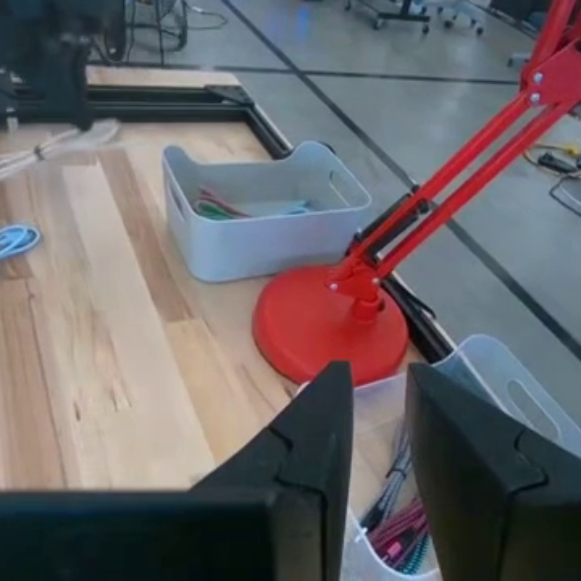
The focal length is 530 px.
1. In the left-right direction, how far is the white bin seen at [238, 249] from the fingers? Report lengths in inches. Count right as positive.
-3.9
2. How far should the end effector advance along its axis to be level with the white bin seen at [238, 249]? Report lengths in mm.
391
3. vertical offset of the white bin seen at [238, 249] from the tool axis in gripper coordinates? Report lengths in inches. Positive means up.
-3.2
